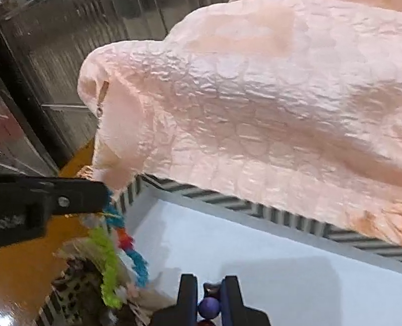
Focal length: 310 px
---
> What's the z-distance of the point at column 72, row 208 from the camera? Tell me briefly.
Around 14.9 cm.
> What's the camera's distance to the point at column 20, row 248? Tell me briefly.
Roughly 31.2 cm from the viewpoint.
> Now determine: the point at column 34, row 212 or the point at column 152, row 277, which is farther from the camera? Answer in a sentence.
I'd go with the point at column 152, row 277.
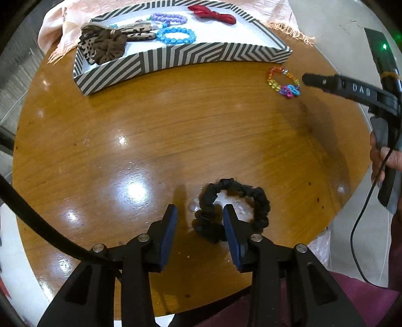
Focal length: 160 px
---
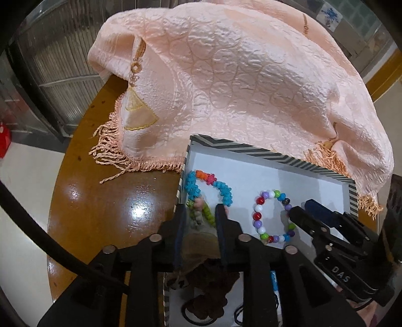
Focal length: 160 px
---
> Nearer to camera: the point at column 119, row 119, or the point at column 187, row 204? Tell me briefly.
The point at column 187, row 204.
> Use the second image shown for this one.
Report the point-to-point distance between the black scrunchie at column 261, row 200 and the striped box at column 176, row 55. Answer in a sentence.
I'd say 17.9 cm.
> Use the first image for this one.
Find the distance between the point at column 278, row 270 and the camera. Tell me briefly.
Estimated at 22.7 cm.
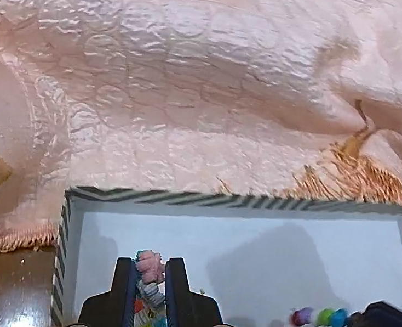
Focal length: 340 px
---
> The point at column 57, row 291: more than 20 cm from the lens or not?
no
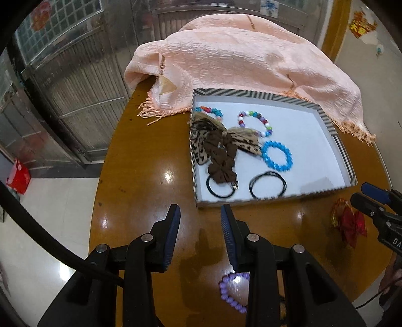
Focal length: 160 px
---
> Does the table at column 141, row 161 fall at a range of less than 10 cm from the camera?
no
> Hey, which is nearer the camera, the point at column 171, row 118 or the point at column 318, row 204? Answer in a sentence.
The point at column 318, row 204 is nearer the lens.
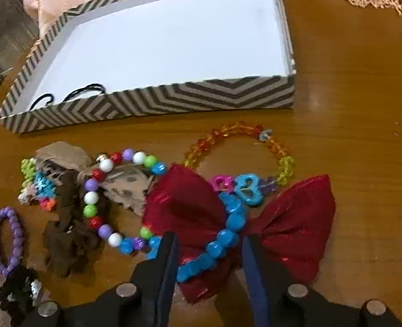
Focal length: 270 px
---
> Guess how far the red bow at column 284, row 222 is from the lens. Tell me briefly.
Approximately 13.0 cm.
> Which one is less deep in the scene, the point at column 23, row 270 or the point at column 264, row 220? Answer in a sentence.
The point at column 264, row 220 is in front.
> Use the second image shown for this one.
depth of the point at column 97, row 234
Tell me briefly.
11.1 cm or so.
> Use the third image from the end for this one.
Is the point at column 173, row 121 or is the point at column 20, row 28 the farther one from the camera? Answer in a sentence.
The point at column 173, row 121 is more distant.
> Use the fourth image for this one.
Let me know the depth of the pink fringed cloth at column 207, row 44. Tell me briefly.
Approximately 20.8 cm.
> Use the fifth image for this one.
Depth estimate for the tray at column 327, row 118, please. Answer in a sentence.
I'd estimate 27.1 cm.
